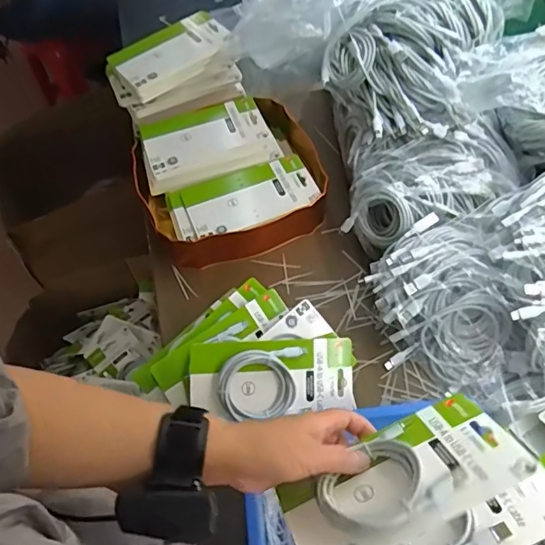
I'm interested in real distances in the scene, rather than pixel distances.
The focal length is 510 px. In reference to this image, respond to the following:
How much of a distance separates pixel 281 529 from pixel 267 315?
0.776 feet

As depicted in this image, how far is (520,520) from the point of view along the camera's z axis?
0.441m

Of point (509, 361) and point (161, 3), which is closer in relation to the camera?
point (509, 361)

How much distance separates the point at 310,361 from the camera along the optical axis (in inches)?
22.02

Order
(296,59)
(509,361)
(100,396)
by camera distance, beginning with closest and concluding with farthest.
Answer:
(100,396)
(509,361)
(296,59)

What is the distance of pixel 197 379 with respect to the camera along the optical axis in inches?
20.90

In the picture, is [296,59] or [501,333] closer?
[501,333]

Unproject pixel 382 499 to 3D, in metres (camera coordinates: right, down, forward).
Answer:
(0.080, 0.167, 0.370)

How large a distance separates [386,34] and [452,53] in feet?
0.287

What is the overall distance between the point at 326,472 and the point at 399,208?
1.161ft

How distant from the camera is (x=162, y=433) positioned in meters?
0.361

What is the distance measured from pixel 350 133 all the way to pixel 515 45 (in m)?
0.231

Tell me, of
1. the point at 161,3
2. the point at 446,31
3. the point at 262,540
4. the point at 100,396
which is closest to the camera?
the point at 100,396

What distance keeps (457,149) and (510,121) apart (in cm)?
6.8

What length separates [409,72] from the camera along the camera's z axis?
0.640 metres

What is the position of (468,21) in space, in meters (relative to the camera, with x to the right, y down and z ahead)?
(0.245, -0.314, 0.656)

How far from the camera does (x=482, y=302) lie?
1.917 feet

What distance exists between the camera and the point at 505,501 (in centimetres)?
45.2

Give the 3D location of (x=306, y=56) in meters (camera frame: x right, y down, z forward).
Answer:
(0.056, -0.360, 0.867)

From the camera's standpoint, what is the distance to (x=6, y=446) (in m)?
0.296

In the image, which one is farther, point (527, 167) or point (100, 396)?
point (527, 167)

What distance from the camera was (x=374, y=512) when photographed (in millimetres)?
361

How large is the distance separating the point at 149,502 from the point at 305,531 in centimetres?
11.7
